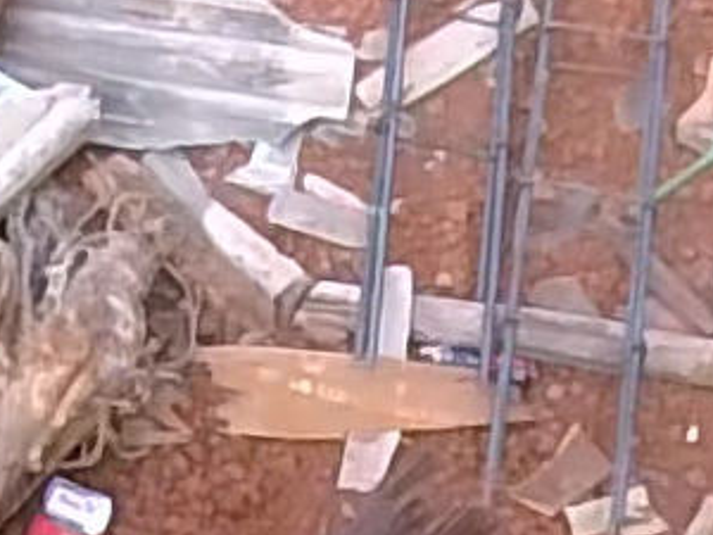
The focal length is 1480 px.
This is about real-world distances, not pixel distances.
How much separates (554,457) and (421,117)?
0.448m

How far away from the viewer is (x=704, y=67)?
1.807 m

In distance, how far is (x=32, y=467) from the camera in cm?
136.2

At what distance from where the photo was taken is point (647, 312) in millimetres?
1630

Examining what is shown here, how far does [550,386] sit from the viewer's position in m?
1.613

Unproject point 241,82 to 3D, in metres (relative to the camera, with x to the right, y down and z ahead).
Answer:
(-0.139, -0.221, 1.770)

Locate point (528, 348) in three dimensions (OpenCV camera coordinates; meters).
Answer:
(0.186, 0.088, 1.618)

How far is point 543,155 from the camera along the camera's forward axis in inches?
68.29

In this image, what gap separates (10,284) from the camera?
1.437m

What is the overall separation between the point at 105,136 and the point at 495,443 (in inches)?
22.97

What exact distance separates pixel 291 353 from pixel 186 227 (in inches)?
7.11

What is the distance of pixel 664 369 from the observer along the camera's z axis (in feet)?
5.310

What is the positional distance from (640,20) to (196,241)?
619 millimetres

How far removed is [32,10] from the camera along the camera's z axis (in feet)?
5.840

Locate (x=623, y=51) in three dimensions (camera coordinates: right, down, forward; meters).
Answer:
(0.320, -0.259, 1.801)

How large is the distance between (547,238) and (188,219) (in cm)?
41.0

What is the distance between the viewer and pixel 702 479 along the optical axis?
62.30 inches
